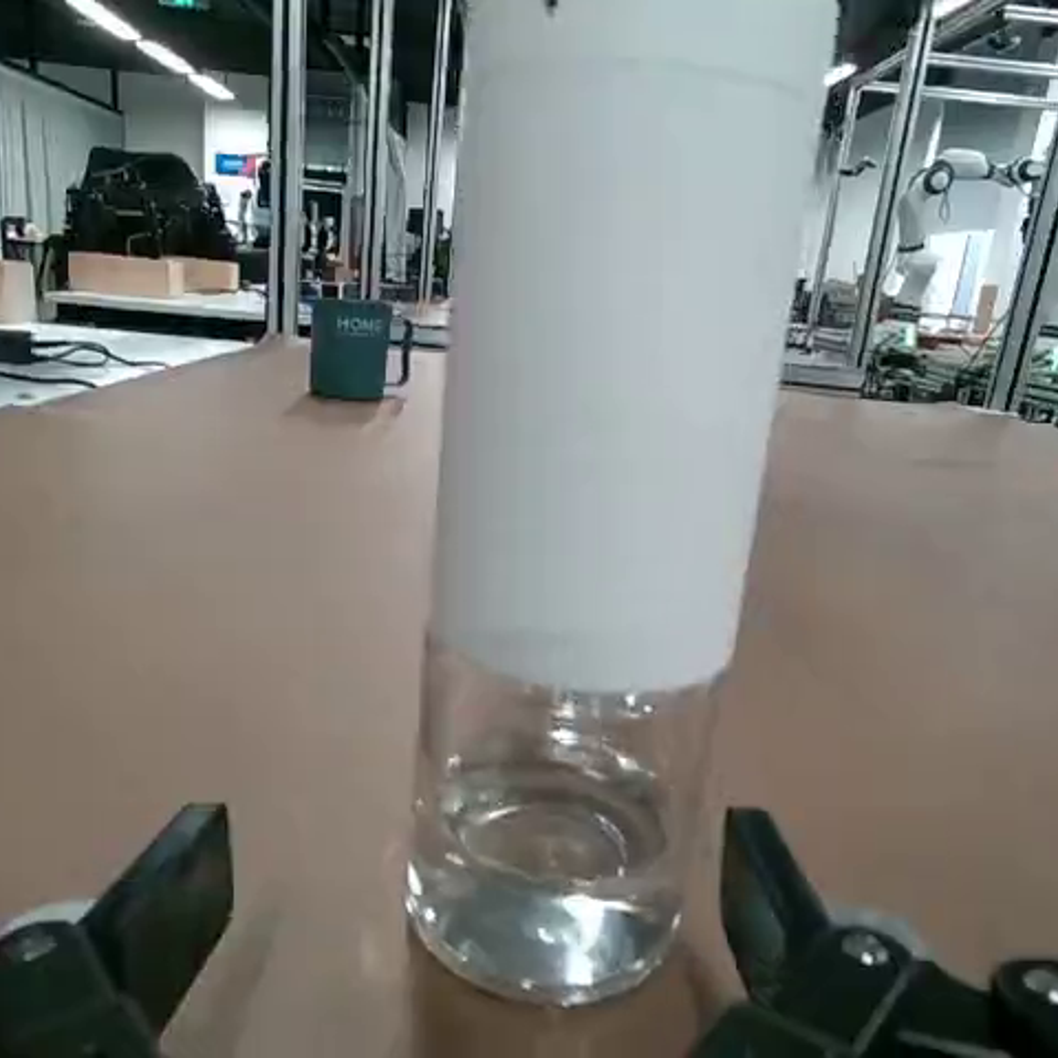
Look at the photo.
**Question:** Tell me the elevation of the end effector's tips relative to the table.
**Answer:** Roughly 1.6 inches.

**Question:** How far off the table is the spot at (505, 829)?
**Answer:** Roughly 1.6 inches.

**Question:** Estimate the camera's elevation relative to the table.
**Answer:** Roughly 5.3 inches.

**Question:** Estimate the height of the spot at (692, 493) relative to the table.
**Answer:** Roughly 4.1 inches.

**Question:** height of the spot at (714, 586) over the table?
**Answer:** Roughly 3.5 inches.

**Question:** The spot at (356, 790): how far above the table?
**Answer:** Roughly 0.0 inches.

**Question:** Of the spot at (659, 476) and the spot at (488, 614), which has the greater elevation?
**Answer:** The spot at (659, 476).

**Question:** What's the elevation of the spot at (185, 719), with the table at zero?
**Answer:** Roughly 0.0 inches.

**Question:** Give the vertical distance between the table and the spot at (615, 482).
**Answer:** Roughly 4.2 inches.

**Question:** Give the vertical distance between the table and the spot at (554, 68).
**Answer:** Roughly 6.4 inches.

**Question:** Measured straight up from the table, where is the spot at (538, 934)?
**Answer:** Roughly 0.7 inches.

